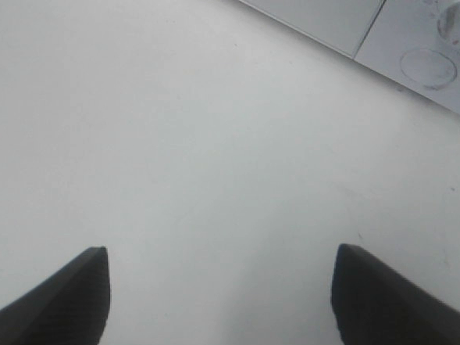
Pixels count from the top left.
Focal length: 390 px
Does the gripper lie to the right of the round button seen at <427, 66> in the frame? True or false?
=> False
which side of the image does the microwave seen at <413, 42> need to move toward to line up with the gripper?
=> left
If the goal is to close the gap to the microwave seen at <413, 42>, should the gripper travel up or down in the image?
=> up
